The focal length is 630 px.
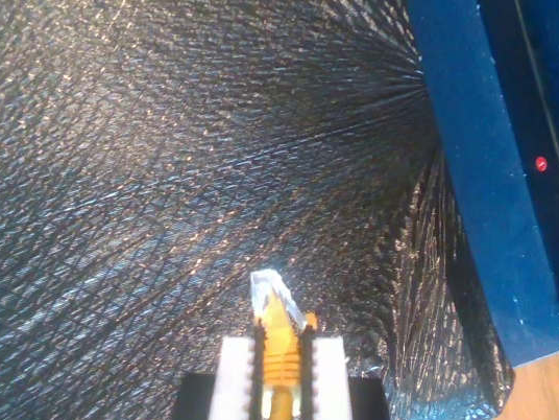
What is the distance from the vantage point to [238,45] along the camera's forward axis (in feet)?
1.356

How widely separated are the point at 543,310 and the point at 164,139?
12.52 inches

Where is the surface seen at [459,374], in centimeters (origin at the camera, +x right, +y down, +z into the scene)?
(11.9, 10.8, 41.9)

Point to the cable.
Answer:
(278,348)

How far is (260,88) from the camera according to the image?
0.415 m

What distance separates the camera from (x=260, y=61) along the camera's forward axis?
0.416 metres

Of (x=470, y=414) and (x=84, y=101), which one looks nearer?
(x=84, y=101)

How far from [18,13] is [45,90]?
4.8cm

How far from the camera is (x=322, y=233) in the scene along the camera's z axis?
41.3cm

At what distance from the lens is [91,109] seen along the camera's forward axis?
0.387 m

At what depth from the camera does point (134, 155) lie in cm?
39.1

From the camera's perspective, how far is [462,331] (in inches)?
16.62

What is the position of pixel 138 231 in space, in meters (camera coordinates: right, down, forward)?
(-0.085, 0.013, 0.386)

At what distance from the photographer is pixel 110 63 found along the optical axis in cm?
39.2

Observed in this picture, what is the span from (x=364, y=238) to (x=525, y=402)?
1163 millimetres

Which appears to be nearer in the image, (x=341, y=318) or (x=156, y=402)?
(x=156, y=402)

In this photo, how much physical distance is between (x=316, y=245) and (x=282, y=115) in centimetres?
8.8
